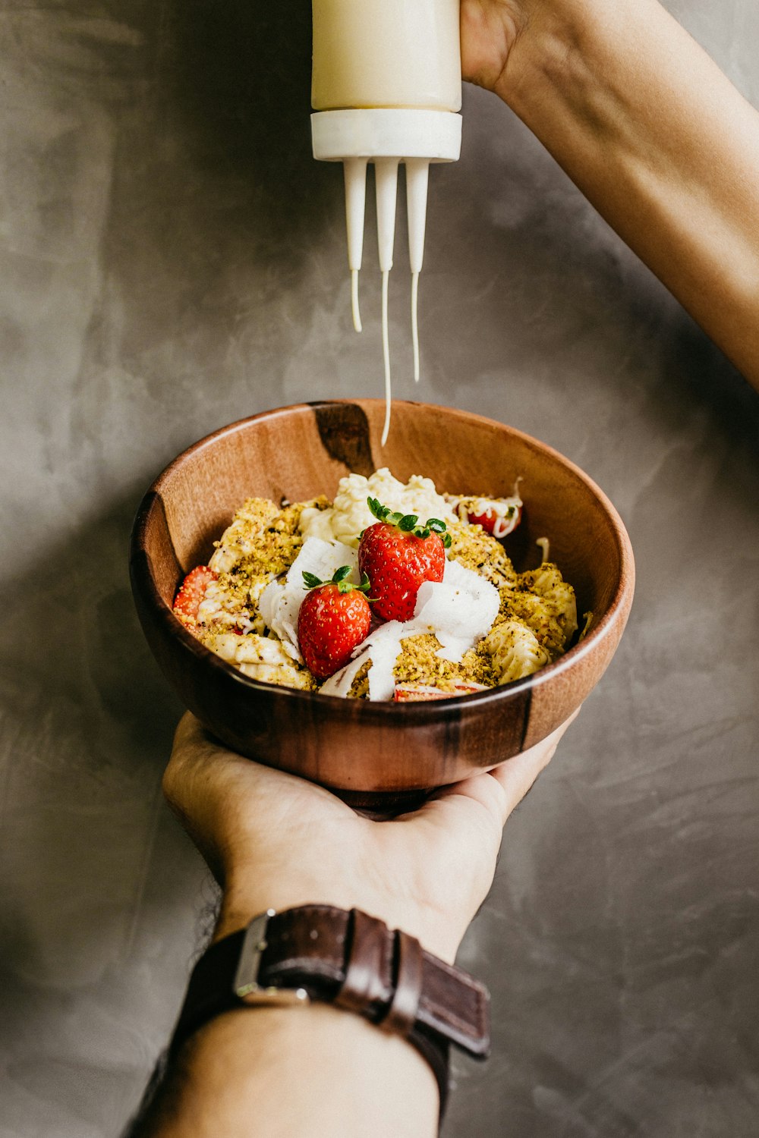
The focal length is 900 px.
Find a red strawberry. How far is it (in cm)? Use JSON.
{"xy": [401, 559], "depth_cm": 32.2}
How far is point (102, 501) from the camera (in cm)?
41.0
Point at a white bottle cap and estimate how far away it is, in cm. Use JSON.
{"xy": [385, 134], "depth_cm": 29.0}
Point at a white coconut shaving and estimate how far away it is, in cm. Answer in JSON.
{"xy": [435, 616], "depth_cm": 32.6}
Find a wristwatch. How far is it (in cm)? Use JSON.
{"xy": [341, 980], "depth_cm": 24.8}
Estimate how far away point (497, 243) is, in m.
0.396
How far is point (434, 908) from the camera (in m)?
0.293
